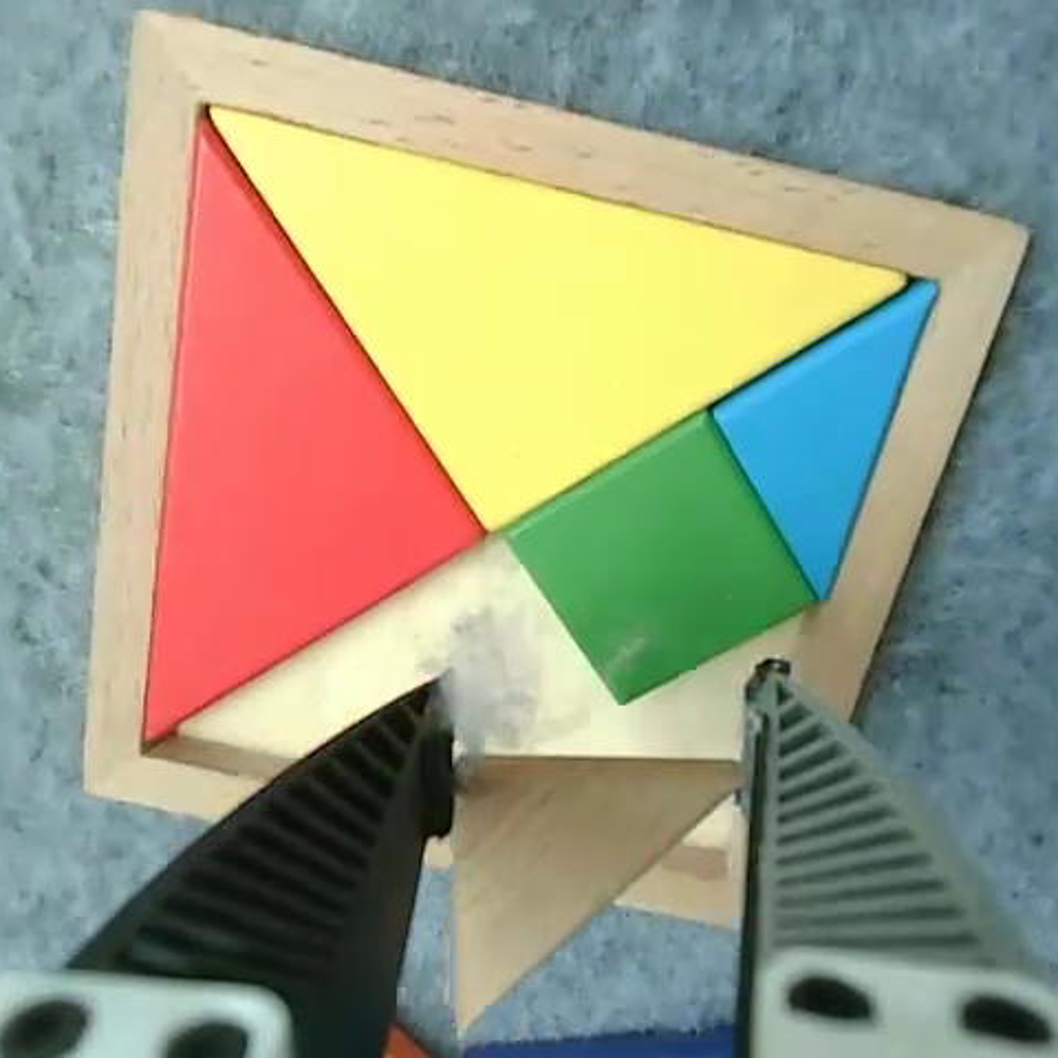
<question>Is the green square more than 2 centimeters in width? Reply YES or NO.</question>
<answer>YES.</answer>
<question>quick one: in the image, would the large yellow triangle at (547, 325) go down or up to get to the green square?</question>
<answer>Down.</answer>
<question>Identify the direction, left or right, in which the red triangle at (307, 497) must move to be horizontally centred in the picture.</question>
<answer>Right.</answer>
<question>Horizontally in the photo, is the path from the large yellow triangle at (547, 325) to the small blue triangle at (807, 428) to the right or to the left?</question>
<answer>Right.</answer>
<question>If the robot picked up the large yellow triangle at (547, 325), which way would it have to carry it in the image to reach the red triangle at (307, 497), down or up?</question>
<answer>Down.</answer>
<question>What horizontal direction, left or right, takes the green square to the red triangle at (307, 497) in this picture?</question>
<answer>Left.</answer>
